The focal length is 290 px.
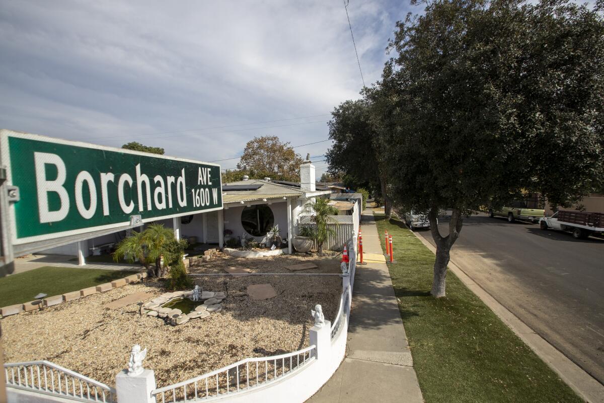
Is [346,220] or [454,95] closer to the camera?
[454,95]

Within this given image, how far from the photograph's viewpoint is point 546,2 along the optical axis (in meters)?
5.17

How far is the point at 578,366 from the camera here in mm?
4637

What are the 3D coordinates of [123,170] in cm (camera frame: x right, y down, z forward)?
(-101, -17, 163)

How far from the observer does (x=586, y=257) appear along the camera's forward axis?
447 inches

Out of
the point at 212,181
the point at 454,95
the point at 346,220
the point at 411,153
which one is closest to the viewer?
the point at 212,181

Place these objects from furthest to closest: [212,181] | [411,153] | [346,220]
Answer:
[346,220] → [411,153] → [212,181]

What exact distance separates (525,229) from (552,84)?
709 inches

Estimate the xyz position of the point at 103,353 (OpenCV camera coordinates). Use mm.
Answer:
(-3305, 2526, 4840)

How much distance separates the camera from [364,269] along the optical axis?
9.97m

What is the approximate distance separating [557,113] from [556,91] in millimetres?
451

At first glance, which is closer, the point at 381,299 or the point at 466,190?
the point at 466,190

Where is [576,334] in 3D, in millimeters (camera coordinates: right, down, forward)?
(5250, 2550, 5570)

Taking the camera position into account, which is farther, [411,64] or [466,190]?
[411,64]

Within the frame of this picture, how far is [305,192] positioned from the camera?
12.8m

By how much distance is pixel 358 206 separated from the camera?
2345 centimetres

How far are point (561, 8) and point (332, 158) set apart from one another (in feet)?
72.2

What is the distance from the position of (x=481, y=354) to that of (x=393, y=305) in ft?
7.28

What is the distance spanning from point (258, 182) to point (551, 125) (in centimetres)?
1316

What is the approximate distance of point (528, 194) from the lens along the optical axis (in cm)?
584

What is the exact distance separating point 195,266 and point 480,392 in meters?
8.86

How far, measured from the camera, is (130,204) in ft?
5.47

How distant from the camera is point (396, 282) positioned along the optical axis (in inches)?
334
